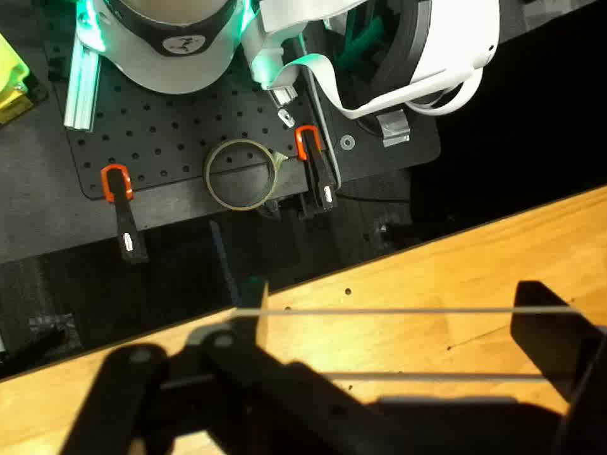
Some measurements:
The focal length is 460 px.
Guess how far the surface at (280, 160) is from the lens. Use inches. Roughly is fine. 21 in
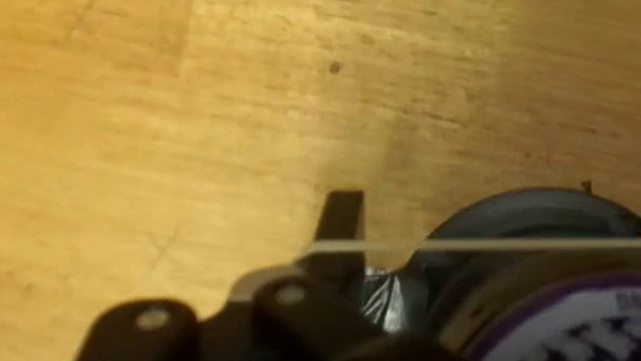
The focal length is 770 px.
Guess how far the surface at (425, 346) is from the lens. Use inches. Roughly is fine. 4 in
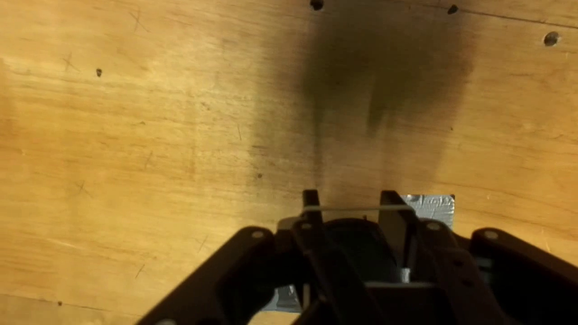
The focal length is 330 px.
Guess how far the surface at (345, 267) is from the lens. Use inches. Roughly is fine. 4 in
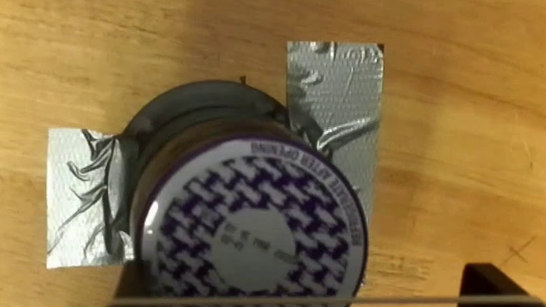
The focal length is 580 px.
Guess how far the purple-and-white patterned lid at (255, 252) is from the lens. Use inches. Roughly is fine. 6 in
